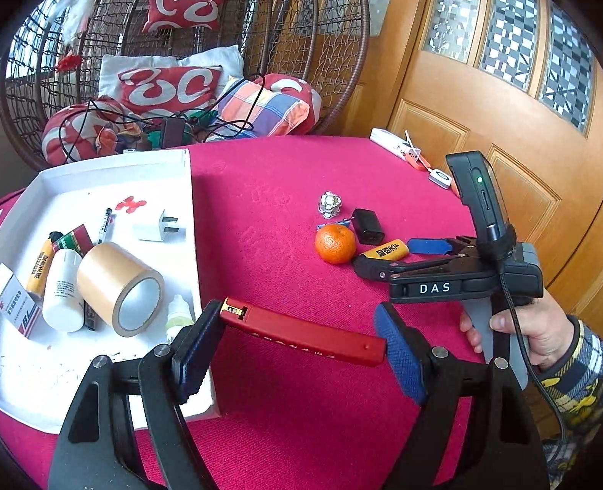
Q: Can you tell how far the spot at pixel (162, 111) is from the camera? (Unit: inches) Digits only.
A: 22.1
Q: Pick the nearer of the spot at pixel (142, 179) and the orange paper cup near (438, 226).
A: not visible
